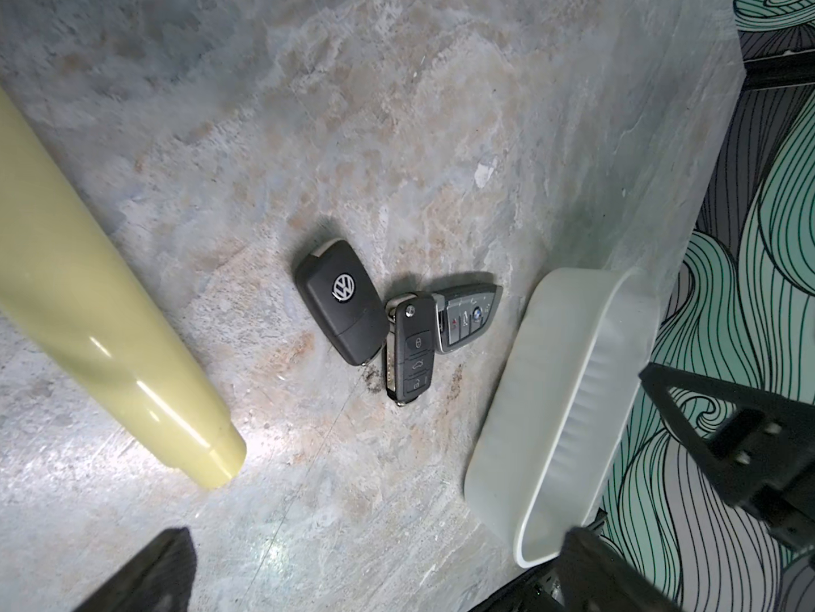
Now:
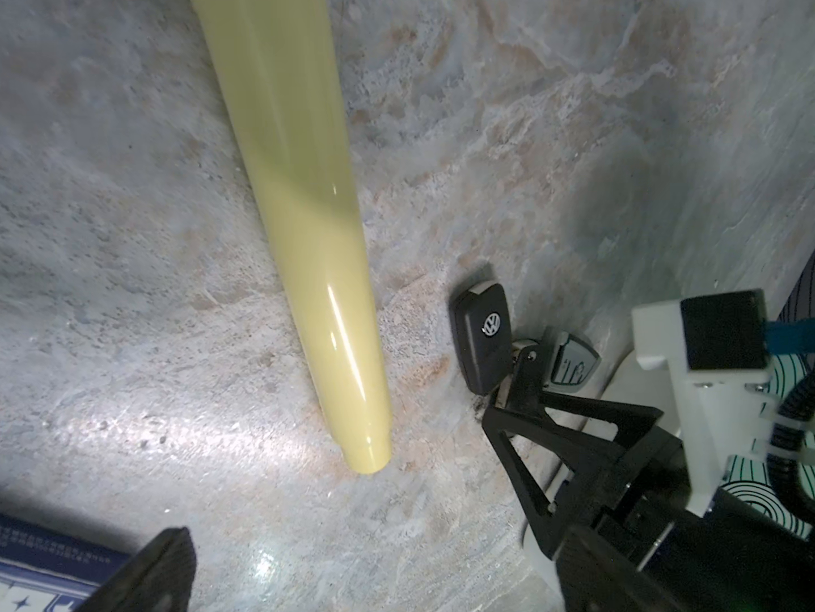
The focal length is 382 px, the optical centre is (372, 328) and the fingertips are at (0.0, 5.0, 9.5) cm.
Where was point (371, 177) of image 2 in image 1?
[121, 141]
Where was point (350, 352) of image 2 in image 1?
[127, 370]
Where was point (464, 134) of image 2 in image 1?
[246, 68]
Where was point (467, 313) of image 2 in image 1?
[309, 281]
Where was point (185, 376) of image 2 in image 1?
out of view
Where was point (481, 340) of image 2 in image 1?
[336, 307]
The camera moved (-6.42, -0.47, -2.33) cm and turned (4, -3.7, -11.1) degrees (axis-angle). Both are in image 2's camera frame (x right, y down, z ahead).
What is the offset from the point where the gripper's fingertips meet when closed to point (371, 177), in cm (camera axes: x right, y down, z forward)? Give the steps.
Same point in image 1: (121, 141)
Lens distortion: small
Corrected for the turn = (121, 141) rotated by (-4, 3.7, 11.1) degrees = (197, 140)
Disparity in x = 197 - 371 = -174 px
Pixels from centre = 197 - 372 = -175 px
Depth = (focal length * move right - pixels from centre * move ahead) / disparity = (382 * (-6.42) - (-175) * (-2.33)) / (-174) = (-2452.44 - 407.75) / (-174) = -2860.19 / (-174) = 16.4 cm
Right of the camera ~ 0.0 cm
Down from the camera ~ -6.1 cm
Offset = (right, down, depth) - fingertips = (0.0, -6.1, 16.4) - (0.0, 5.0, 9.5) = (0.0, -11.1, 6.9) cm
Would closing now pinch that exact spot? no
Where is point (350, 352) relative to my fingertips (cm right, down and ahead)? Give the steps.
Same point in image 1: (127, 370)
Lens distortion: small
Corrected for the turn = (127, 370) rotated by (-4, 3.7, 11.1) degrees = (153, 351)
Disparity in x = 153 - 350 = -197 px
Pixels from centre = 153 - 372 = -219 px
Depth = (focal length * move right - pixels from centre * move ahead) / disparity = (382 * (-6.42) - (-219) * (-2.33)) / (-197) = (-2452.44 - 510.27) / (-197) = -2962.71 / (-197) = 15.0 cm
Right of the camera = (x - centre x) * depth / focal length = (350 - 372) * 15.0 / 382 = -0.9 cm
Down from the camera = (y - centre y) * depth / focal length = (352 - 328) * 15.0 / 382 = 0.9 cm
Offset = (right, down, depth) - fingertips = (-0.9, 0.9, 15.0) - (0.0, 5.0, 9.5) = (-0.9, -4.1, 5.5) cm
Would closing now pinch that exact spot? no
